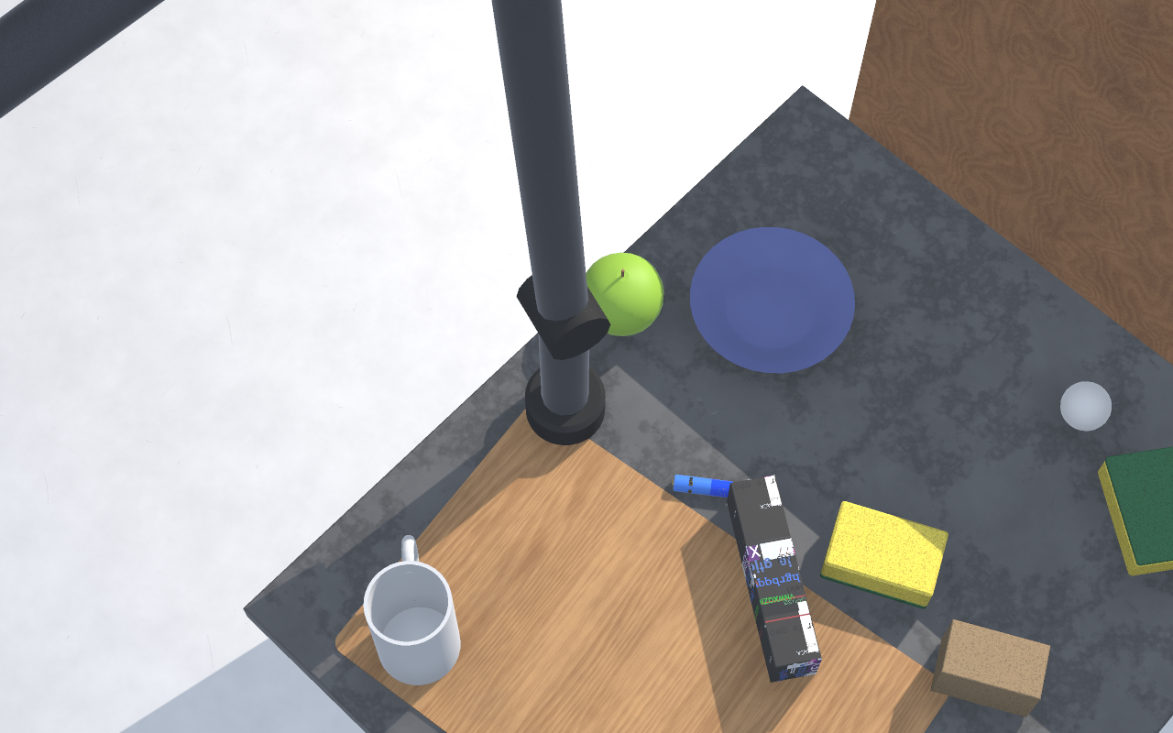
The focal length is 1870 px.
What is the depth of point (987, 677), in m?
1.476
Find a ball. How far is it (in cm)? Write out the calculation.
Pixel: (1086, 406)
Endpoints: (1060, 405), (1111, 405)
Size in pixels = 1111 - 1060 = 51 px
True size ≈ 4.2 cm
Distance = focal length * true size / size in pixels = 1870 * 4.2 / 51 = 154.0 cm
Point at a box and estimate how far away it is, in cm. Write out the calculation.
Pixel: (773, 579)
Endpoints: (749, 479), (797, 676)
Size in pixels = sqrt((797 - 749)^2 + (676 - 479)^2) = 203 px
True size ≈ 16.7 cm
Distance = focal length * true size / size in pixels = 1870 * 16.7 / 203 = 153.8 cm
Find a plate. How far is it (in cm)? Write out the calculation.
Pixel: (772, 300)
Endpoints: (690, 300), (854, 300)
Size in pixels = 854 - 690 = 164 px
True size ≈ 14.6 cm
Distance = focal length * true size / size in pixels = 1870 * 14.6 / 164 = 166.5 cm
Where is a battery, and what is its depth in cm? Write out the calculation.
Pixel: (701, 486)
Endpoints: (673, 482), (727, 489)
Size in pixels = sqrt((727 - 673)^2 + (489 - 482)^2) = 54 px
True size ≈ 4.7 cm
Distance = focal length * true size / size in pixels = 1870 * 4.7 / 54 = 162.8 cm
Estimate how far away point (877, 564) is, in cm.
153.9
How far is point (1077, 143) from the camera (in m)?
1.747
